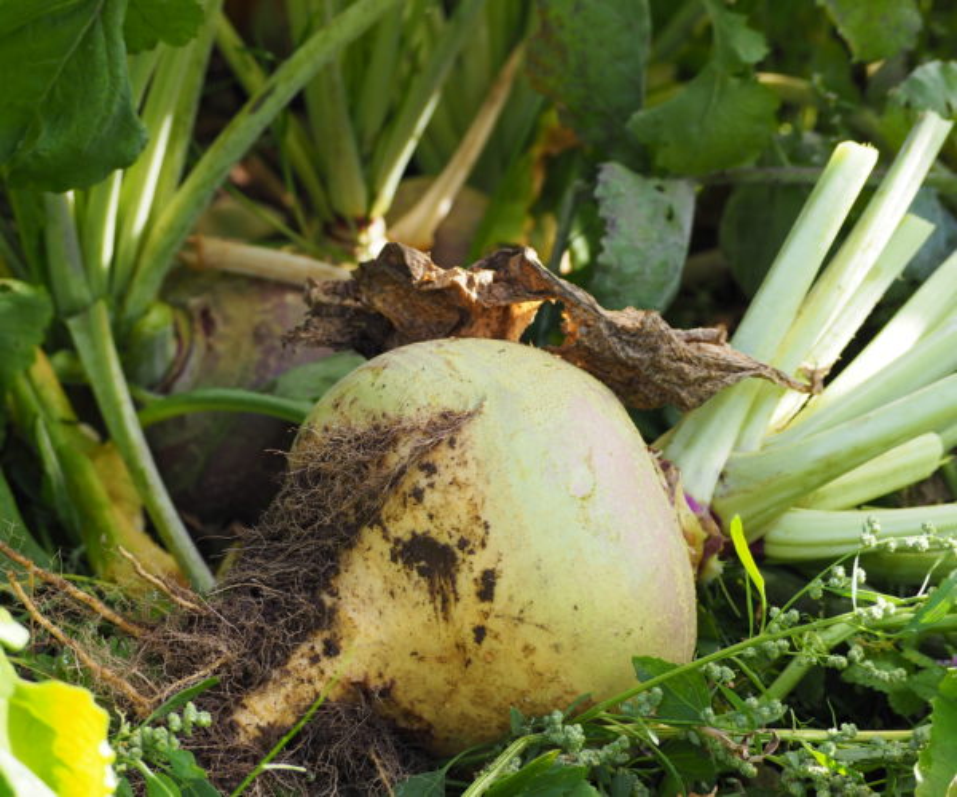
* **the pale yellow root vegetable at (488, 550) z-depth:** 0.554 m
* **spatial distance the pale green stem at (771, 318) to the green leaf at (708, 123):** 0.112 m
* **measured depth of the dry plant debris at (508, 311):** 0.623 m
